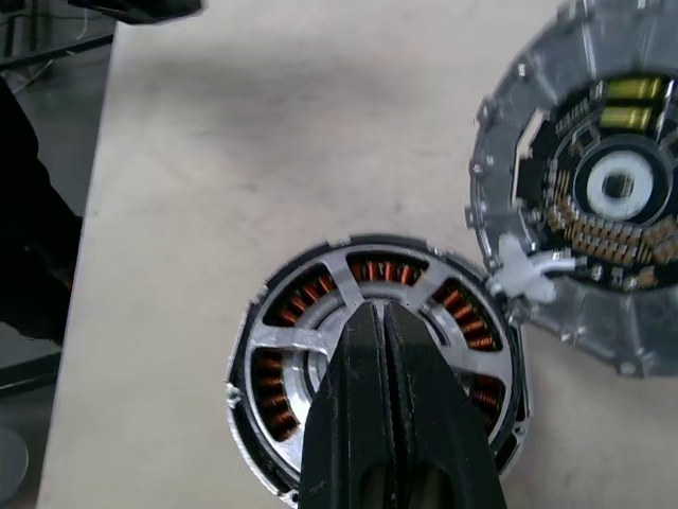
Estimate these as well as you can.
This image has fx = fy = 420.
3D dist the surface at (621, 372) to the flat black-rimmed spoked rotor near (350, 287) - 74mm
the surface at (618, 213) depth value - 101mm
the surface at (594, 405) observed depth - 129mm
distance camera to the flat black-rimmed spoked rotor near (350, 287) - 132mm
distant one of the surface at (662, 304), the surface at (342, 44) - The surface at (342, 44)
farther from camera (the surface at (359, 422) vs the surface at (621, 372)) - The surface at (621, 372)
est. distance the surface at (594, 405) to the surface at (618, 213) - 66mm
